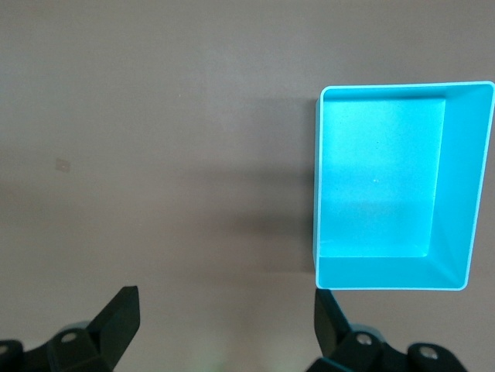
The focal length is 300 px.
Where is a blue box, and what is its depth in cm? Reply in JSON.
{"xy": [403, 149], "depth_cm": 53.4}
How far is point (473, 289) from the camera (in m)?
0.584
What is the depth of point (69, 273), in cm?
63.0
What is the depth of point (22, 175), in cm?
58.7
